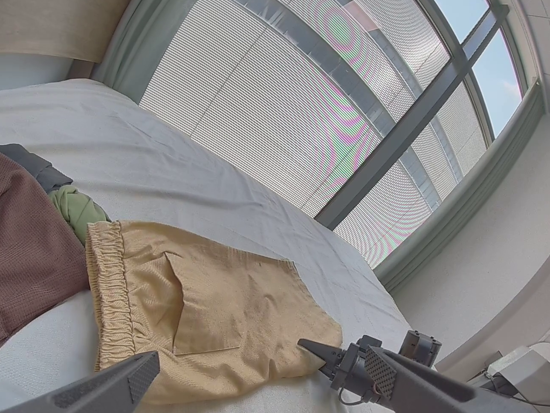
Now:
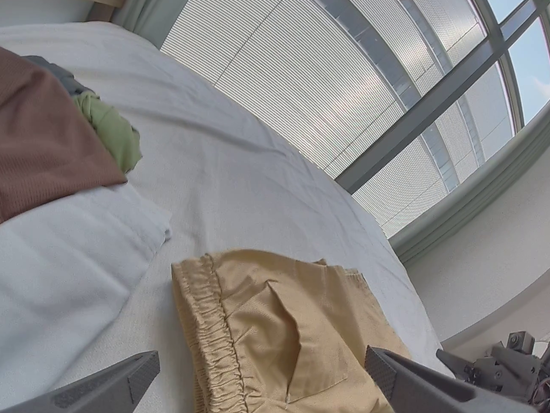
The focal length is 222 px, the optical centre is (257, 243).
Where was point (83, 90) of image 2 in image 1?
[60, 183]
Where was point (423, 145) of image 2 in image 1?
[401, 168]
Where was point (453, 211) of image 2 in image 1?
[438, 228]
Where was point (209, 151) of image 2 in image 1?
[185, 216]
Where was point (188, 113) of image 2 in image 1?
[165, 176]
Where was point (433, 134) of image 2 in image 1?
[409, 155]
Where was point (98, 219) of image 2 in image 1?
[86, 323]
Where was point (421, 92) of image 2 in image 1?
[394, 118]
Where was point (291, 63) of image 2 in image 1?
[266, 105]
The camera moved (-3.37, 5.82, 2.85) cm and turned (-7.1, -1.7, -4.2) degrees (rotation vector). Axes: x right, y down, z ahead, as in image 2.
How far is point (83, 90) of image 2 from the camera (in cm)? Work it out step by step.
Same point in image 1: (60, 183)
Lens distortion: too large to triangulate
Estimated depth ~ 18.2 cm
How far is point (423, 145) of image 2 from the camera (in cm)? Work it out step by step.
Same point in image 1: (401, 168)
Lens distortion: too large to triangulate
Estimated depth ~ 118.2 cm
